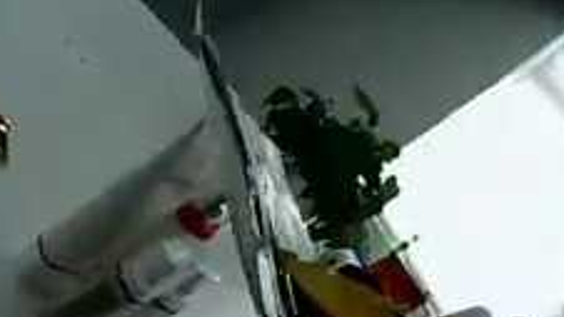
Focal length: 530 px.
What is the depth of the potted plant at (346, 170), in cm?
118.5
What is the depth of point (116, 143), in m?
0.659
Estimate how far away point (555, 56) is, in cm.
265.0
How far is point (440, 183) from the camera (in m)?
2.594
